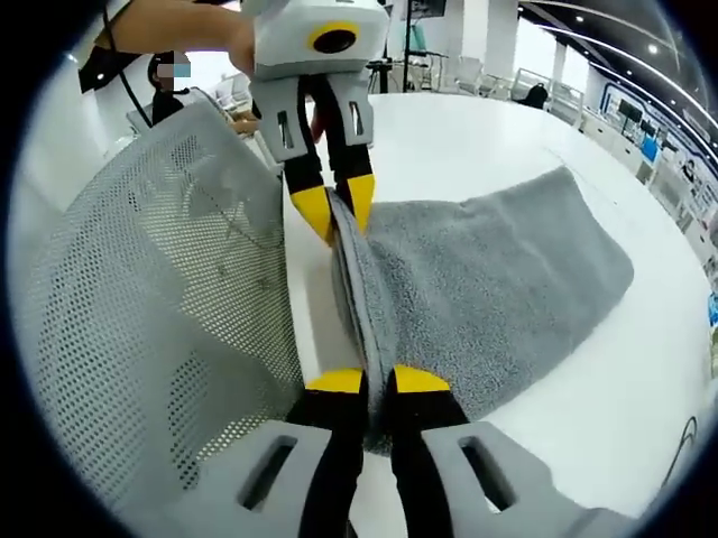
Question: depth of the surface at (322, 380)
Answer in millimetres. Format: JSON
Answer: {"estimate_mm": 91}

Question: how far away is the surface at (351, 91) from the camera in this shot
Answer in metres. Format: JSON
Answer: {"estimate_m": 0.140}

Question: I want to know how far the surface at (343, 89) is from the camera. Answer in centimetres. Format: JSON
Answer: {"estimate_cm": 13.8}

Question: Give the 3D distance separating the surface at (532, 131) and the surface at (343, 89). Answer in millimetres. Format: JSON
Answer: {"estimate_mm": 637}

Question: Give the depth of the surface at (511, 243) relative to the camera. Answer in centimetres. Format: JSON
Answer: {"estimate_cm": 19.3}

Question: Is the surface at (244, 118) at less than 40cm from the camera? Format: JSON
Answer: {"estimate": false}

